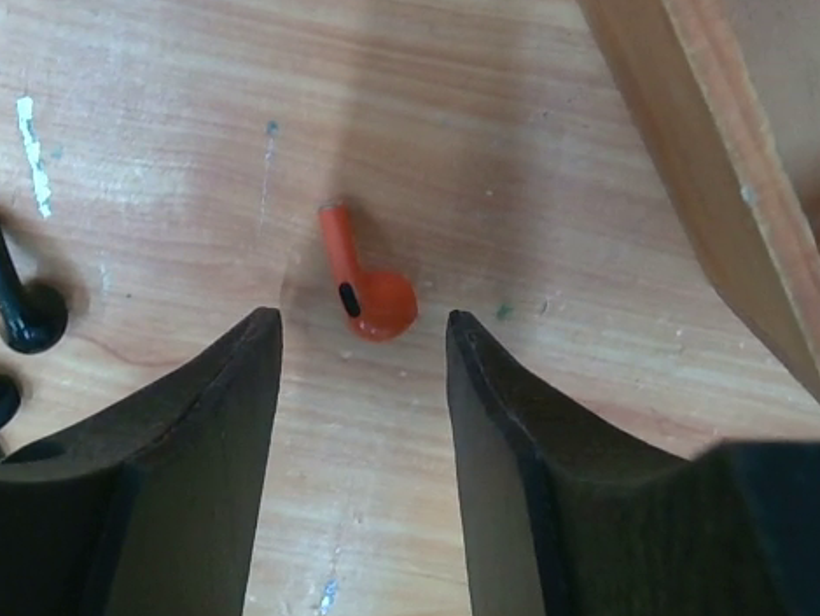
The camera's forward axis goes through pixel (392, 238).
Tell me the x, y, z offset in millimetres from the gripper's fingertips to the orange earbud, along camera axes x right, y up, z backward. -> 4, 6, 2
